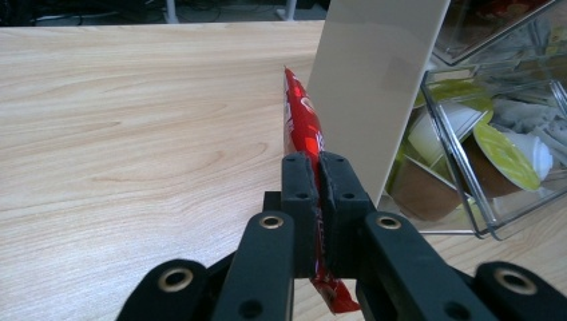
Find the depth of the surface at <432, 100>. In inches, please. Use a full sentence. The camera is separated from the surface at <432, 100> by 6.2in.
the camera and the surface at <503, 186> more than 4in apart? Yep.
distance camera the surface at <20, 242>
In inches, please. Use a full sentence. The distance from the camera to the surface at <20, 242> is 7.0in.
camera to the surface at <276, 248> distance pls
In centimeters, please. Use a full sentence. Seen from the camera, the surface at <276, 248> lies at a depth of 6.2cm.
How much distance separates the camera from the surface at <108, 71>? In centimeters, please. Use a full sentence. The z-distance from the camera to the surface at <108, 71> is 29.4cm.
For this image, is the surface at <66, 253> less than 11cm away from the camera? Nope.
